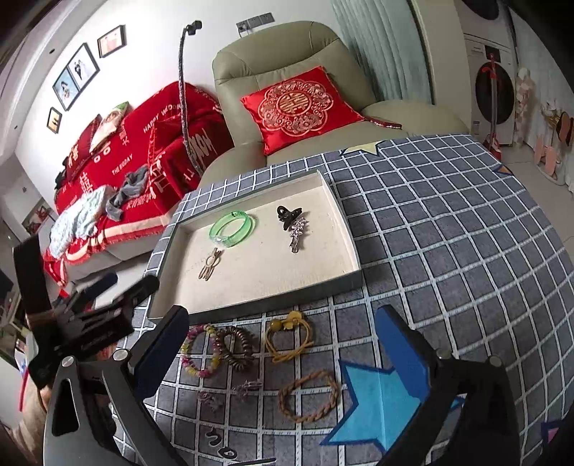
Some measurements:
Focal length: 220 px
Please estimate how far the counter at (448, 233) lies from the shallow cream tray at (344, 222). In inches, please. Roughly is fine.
6 in
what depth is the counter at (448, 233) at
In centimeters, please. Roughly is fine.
22 cm
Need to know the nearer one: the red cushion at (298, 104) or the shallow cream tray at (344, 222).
The shallow cream tray
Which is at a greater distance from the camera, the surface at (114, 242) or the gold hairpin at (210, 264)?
The surface at (114, 242)
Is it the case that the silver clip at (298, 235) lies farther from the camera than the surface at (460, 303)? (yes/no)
Yes
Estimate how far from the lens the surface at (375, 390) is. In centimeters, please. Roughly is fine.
15 cm
